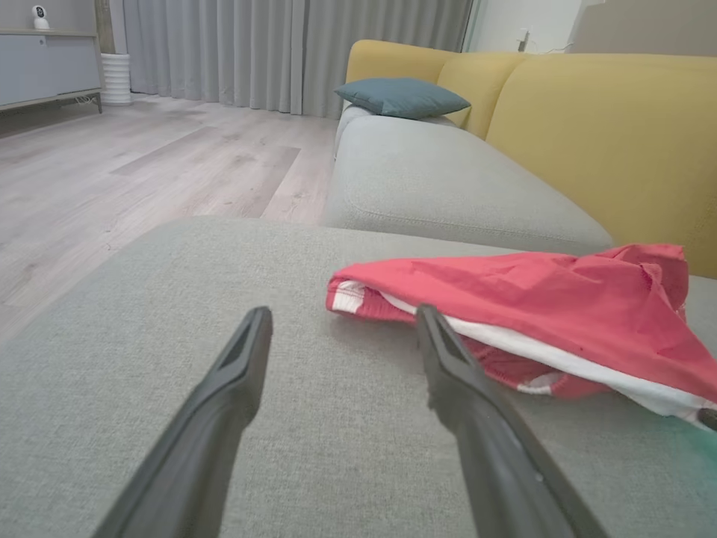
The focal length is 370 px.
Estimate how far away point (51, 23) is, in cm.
235.8
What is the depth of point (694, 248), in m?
0.611
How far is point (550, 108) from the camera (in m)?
1.081
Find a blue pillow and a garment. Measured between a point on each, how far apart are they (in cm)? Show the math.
Blue pillow: at (401, 98), depth ≈ 159.3 cm
Garment: at (535, 299), depth ≈ 28.7 cm
Gap in the image plane ≈ 84.0 cm
Depth gap = 159.3 − 28.7 = 130.6 cm
Distance = √(gap in the image plane² + depth gap²) = √(84.0² + 130.6²) = 155.3 cm
